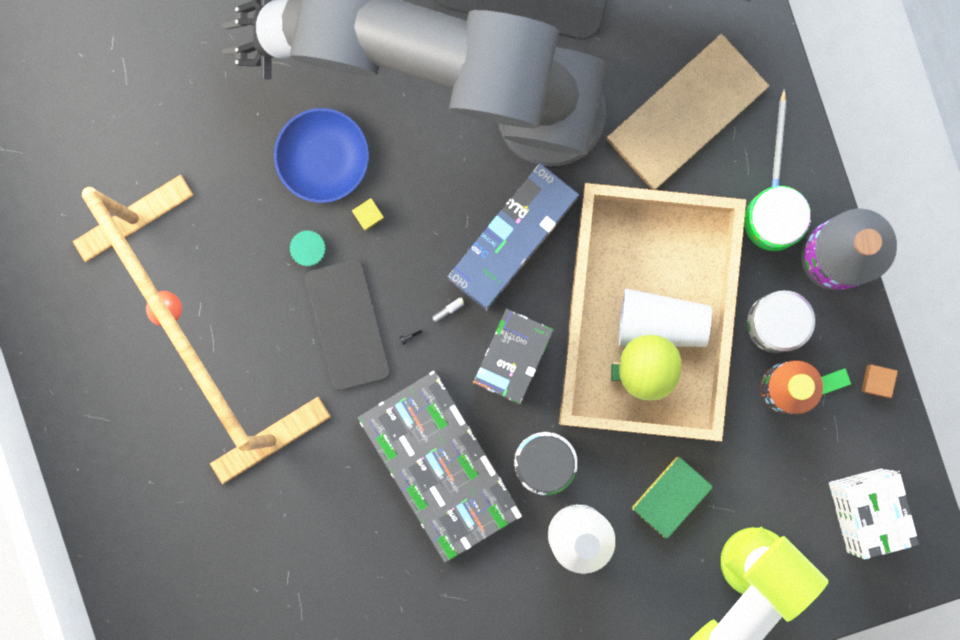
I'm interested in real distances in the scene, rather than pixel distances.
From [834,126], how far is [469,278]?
992 millimetres

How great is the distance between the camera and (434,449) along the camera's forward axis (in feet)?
11.856

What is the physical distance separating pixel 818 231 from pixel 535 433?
17.42 inches

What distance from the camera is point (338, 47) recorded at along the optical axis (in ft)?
10.852

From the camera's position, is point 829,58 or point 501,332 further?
point 829,58

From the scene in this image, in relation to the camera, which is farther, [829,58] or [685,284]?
[829,58]

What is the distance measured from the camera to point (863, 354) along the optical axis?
3649 mm

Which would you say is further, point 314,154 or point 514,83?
point 314,154

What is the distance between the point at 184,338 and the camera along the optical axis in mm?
3232

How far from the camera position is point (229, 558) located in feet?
11.949

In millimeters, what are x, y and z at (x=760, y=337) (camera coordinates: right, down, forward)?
(344, 21, 3543)

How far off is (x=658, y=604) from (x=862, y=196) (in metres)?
0.961

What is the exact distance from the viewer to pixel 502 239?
3.563 m

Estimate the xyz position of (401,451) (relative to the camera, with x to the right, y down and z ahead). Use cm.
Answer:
(-9.8, 16.4, 361.4)

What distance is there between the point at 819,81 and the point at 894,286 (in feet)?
1.078

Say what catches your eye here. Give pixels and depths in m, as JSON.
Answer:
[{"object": "box", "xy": [687, 112], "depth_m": 3.628}, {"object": "cap", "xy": [307, 248], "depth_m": 3.634}]

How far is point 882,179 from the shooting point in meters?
4.351

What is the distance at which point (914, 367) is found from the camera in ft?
14.244
